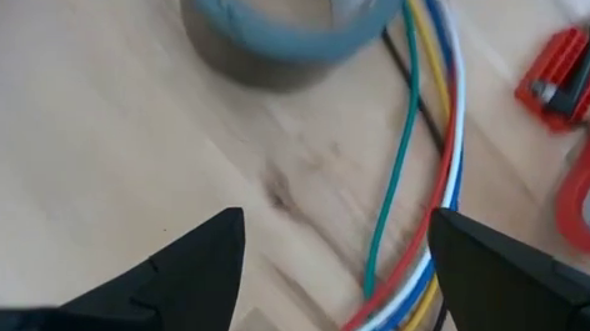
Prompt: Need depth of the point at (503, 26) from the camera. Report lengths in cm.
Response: 27.7 cm

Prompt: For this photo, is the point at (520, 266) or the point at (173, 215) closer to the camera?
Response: The point at (520, 266)

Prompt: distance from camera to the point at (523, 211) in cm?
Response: 27.5 cm

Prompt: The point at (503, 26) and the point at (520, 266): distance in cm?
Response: 26.0 cm

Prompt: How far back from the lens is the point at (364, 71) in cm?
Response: 25.5 cm

